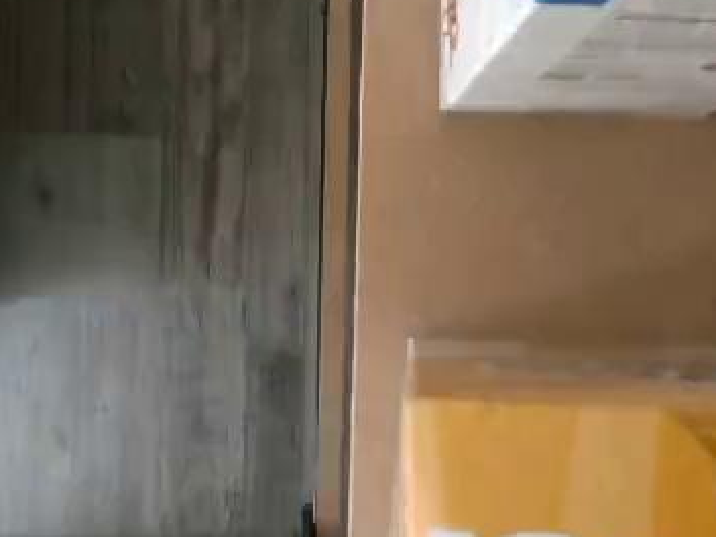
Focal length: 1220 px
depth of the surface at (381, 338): 12.8 in
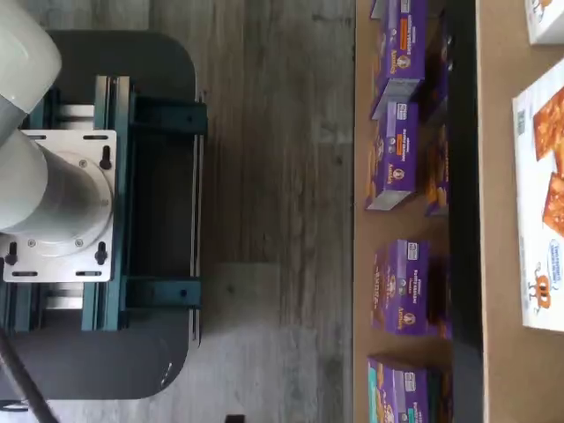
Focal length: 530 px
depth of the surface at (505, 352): 12.4 in
